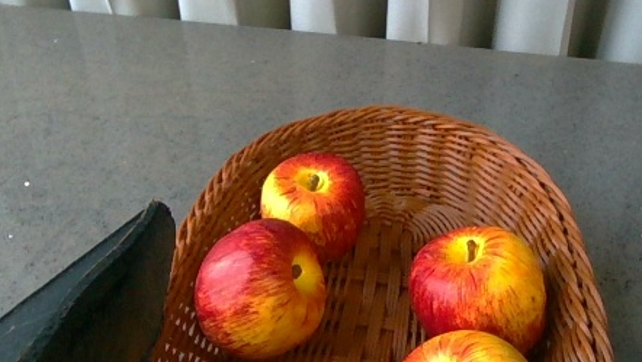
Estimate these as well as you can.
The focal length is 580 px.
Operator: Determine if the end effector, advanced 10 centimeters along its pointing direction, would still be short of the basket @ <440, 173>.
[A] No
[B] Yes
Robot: B
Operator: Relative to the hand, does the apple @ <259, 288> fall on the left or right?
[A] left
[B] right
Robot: A
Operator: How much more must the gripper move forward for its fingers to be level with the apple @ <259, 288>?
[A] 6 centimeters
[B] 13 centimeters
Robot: B
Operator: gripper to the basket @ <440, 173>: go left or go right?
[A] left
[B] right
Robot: B
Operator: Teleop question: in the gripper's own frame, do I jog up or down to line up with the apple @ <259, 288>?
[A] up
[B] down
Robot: B
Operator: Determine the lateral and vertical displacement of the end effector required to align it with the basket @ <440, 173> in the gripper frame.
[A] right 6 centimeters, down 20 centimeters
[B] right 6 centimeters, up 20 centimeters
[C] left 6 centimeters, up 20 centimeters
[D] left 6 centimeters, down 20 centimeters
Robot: A
